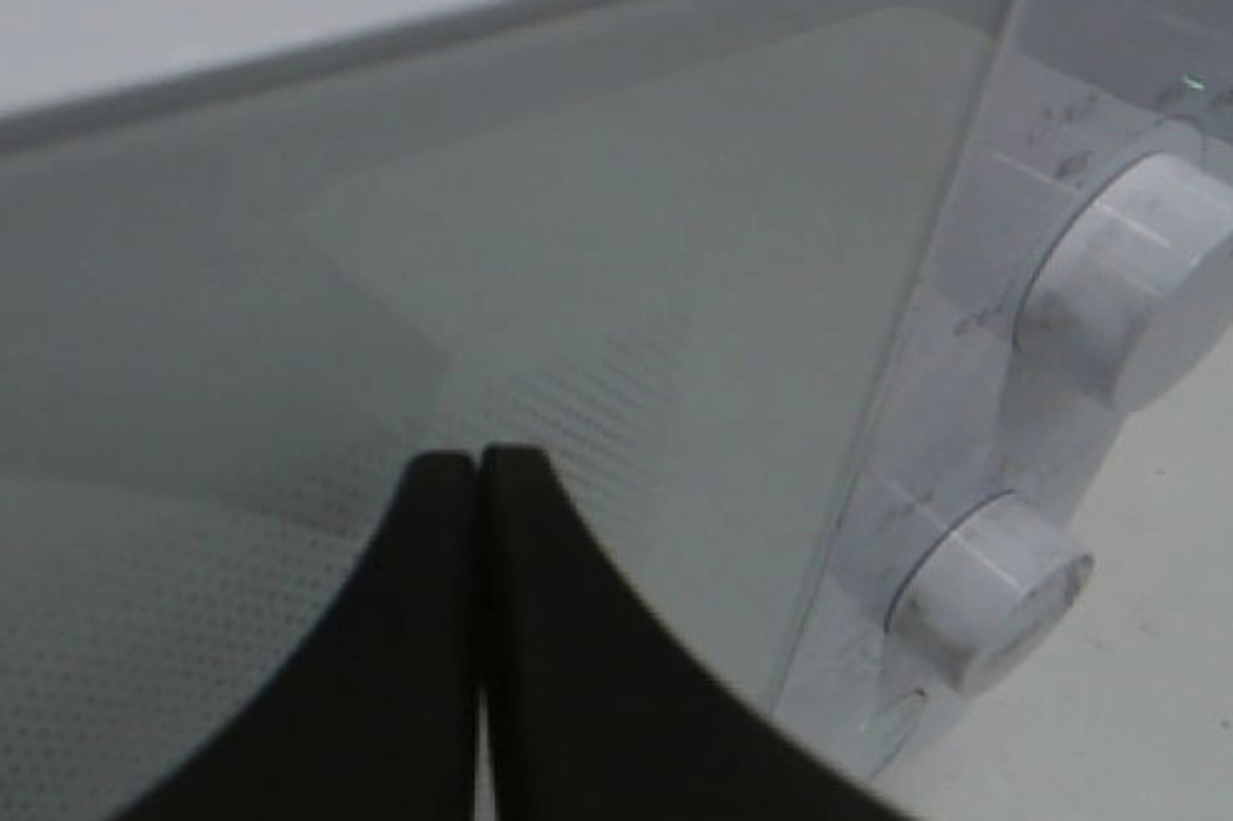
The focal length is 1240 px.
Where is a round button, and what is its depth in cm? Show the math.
Position in the image: (1148, 277)
Edge pixels: (1076, 386), (1213, 179)
Apparent size = sqrt((1213 - 1076)^2 + (386 - 179)^2) = 248 px
True size ≈ 3.4 cm
Distance from the camera = focal length * true size / apparent size = 1240 * 3.4 / 248 = 17.0 cm
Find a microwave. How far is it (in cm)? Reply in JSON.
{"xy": [61, 483], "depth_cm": 9.9}
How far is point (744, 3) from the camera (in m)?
0.116
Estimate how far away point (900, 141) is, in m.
0.143
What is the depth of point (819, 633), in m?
0.210
